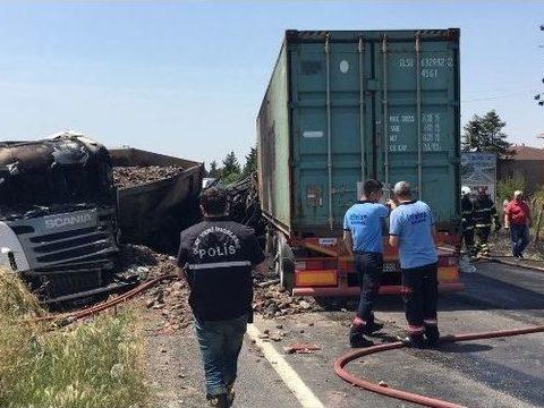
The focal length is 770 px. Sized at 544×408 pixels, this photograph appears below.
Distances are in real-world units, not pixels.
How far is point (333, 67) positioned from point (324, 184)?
1622 mm

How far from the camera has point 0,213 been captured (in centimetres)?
1166

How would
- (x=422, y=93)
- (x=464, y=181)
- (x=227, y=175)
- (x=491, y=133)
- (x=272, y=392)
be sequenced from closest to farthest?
(x=272, y=392) → (x=422, y=93) → (x=464, y=181) → (x=227, y=175) → (x=491, y=133)

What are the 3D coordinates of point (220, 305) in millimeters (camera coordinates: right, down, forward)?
(-365, 717, 5433)

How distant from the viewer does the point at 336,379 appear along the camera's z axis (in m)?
6.85

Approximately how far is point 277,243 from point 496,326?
5328 mm

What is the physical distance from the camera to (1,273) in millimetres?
6403

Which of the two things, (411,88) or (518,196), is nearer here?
(411,88)

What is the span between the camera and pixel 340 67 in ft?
35.0

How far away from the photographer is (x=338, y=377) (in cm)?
688

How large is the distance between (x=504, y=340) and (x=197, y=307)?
4.25 meters

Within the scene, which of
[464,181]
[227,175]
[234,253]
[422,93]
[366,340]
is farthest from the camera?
[227,175]

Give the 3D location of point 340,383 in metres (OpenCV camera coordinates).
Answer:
(0.60, 1.57, 6.69)

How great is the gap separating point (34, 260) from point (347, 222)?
538 cm

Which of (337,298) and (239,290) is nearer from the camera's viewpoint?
(239,290)

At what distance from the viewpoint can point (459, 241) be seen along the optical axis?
10860mm

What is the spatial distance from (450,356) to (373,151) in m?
3.85

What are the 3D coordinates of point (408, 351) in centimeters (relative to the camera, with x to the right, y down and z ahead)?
(140, 152, 786)

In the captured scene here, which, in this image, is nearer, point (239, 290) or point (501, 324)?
point (239, 290)

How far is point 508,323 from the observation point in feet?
30.6

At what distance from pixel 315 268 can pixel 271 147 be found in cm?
377

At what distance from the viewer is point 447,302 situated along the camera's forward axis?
11235mm

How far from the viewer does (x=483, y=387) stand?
6.42 metres
